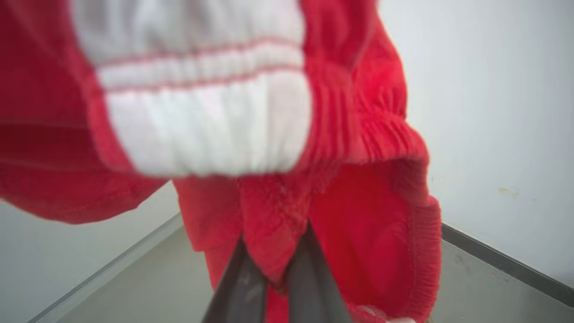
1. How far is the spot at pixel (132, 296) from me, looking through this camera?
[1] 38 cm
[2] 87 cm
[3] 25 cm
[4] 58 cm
4
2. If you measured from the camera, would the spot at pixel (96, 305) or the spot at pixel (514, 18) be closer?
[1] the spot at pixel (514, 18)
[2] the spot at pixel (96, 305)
1
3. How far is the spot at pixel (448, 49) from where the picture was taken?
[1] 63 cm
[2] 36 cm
2
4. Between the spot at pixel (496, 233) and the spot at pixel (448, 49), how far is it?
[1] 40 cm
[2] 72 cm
1
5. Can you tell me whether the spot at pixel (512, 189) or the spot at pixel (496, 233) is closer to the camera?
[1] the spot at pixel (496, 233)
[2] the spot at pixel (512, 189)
2
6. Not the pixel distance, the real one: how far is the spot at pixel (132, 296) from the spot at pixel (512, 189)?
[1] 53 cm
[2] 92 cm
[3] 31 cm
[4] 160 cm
2
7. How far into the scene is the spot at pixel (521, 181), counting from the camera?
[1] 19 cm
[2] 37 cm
2
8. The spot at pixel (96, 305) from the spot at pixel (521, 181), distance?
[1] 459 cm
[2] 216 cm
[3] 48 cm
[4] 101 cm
4
